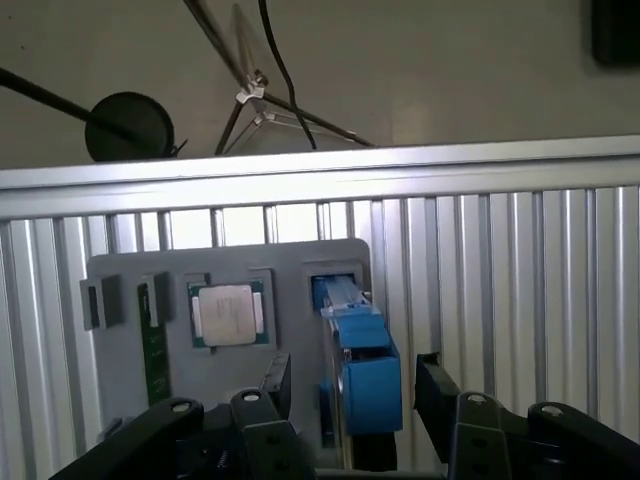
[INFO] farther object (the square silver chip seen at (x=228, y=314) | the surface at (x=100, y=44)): The surface at (x=100, y=44)
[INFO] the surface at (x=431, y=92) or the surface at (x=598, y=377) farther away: The surface at (x=431, y=92)
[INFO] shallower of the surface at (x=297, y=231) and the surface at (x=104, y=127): The surface at (x=297, y=231)
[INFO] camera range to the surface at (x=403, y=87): 1.097 m
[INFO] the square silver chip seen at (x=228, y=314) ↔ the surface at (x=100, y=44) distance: 1.131 m
